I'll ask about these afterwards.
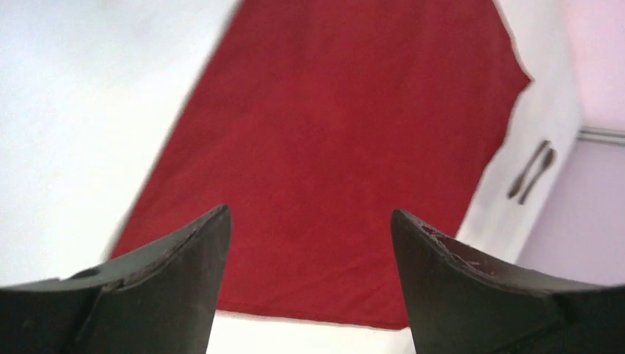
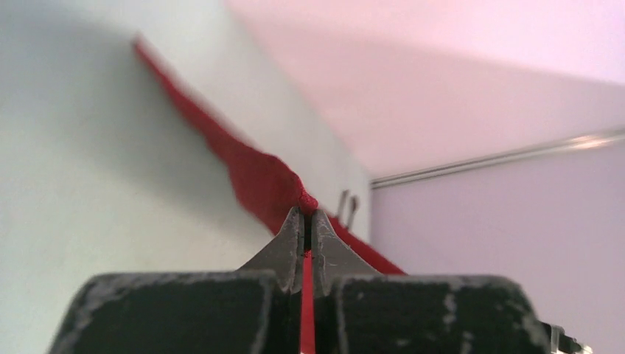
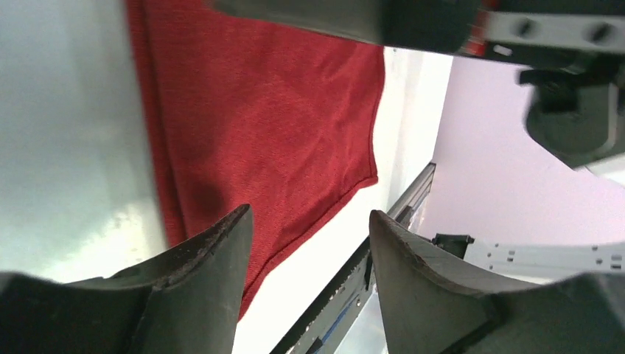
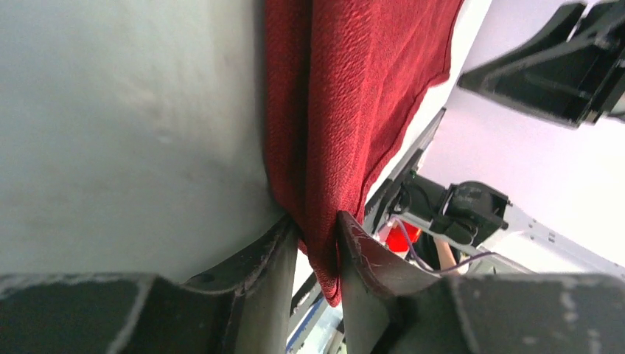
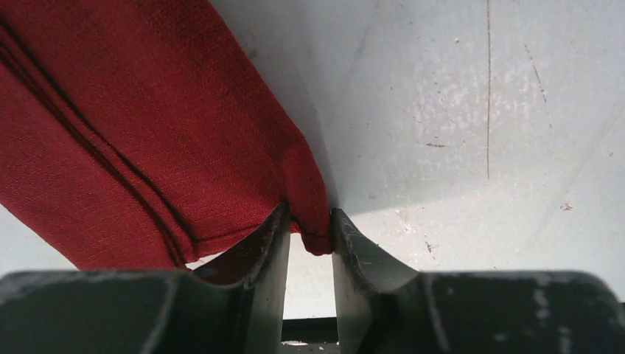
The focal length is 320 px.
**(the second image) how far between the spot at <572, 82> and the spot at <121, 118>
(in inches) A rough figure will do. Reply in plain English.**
The segment joining the spot at <572, 82> and the spot at <121, 118> has a length of 37 in.

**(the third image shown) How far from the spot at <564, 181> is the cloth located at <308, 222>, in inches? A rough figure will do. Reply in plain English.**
A straight line from the cloth located at <308, 222> to the spot at <564, 181> would be 26 in long.

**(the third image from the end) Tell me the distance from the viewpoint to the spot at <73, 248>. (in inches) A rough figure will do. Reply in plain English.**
Along the camera's viewing axis, the spot at <73, 248> is 5 in out.

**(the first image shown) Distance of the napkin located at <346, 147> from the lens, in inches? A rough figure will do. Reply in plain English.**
From the lens, the napkin located at <346, 147> is about 13 in away.

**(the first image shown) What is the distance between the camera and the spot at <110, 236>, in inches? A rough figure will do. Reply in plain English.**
Relative to the camera, the spot at <110, 236> sits at a depth of 9 in.

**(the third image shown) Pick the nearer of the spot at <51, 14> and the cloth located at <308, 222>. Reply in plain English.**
Of the spot at <51, 14> and the cloth located at <308, 222>, nearest the camera position is the spot at <51, 14>.

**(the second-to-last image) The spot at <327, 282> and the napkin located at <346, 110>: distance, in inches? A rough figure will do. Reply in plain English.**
The vector from the spot at <327, 282> to the napkin located at <346, 110> has a length of 3 in.

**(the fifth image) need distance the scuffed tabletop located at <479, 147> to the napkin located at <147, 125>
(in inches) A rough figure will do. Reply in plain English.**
The estimated distance from the napkin located at <147, 125> to the scuffed tabletop located at <479, 147> is 5 in.

